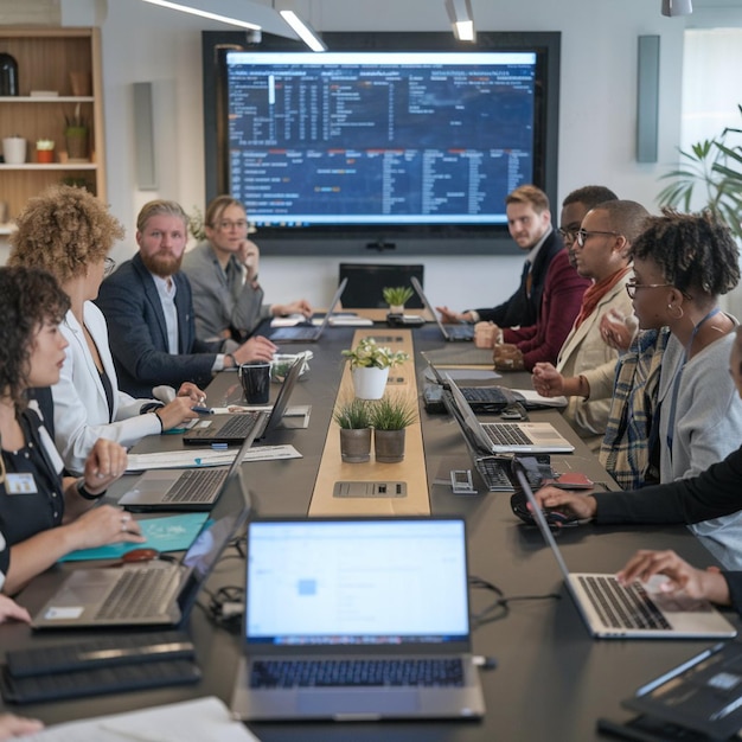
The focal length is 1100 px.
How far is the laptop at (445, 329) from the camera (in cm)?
509.0
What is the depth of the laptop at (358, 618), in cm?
148.1
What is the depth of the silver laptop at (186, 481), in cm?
238.1
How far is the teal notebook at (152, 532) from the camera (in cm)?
206.4
